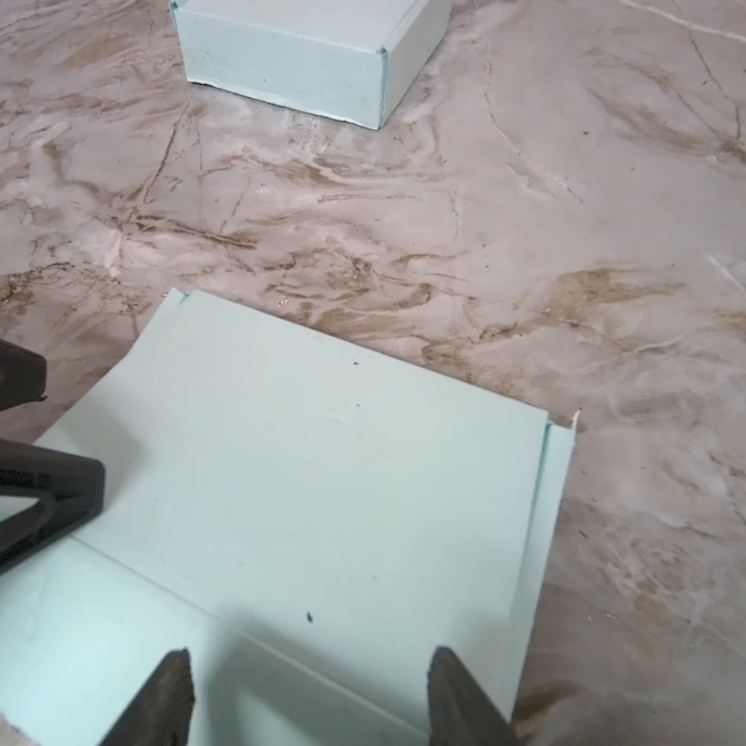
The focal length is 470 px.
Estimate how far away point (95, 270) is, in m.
0.261
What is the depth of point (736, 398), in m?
0.193
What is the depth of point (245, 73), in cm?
30.4
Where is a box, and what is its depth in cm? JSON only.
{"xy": [331, 58], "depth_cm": 26.9}
